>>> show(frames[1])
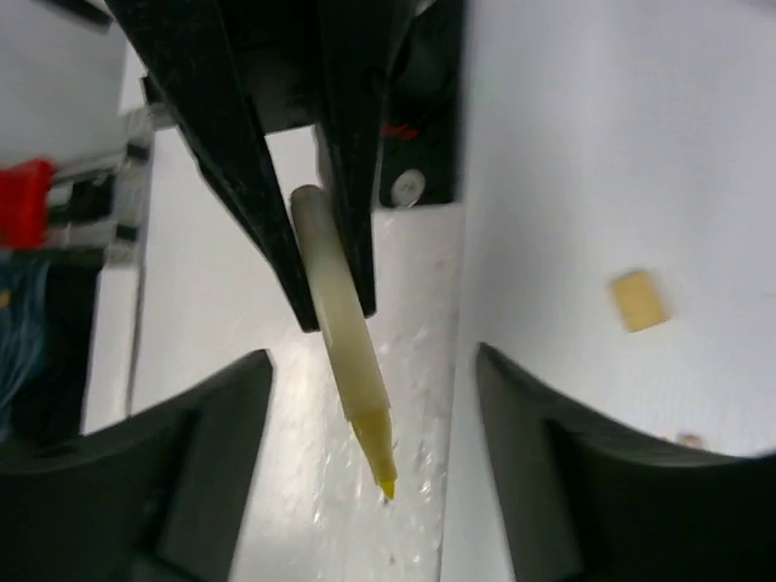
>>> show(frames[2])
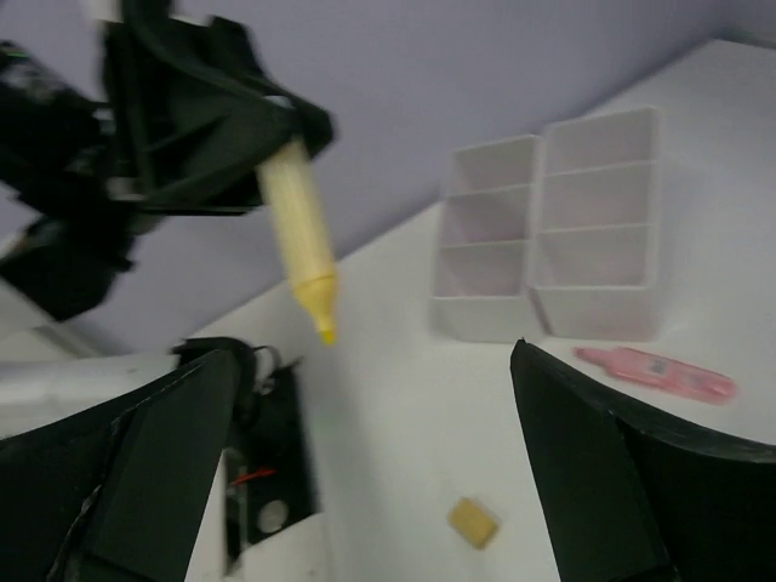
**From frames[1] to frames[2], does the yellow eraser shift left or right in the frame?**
left

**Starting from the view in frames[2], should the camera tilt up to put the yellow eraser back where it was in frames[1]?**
no

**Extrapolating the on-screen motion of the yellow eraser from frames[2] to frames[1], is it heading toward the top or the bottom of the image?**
the top

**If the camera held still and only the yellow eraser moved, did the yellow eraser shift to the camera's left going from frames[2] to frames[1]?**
no

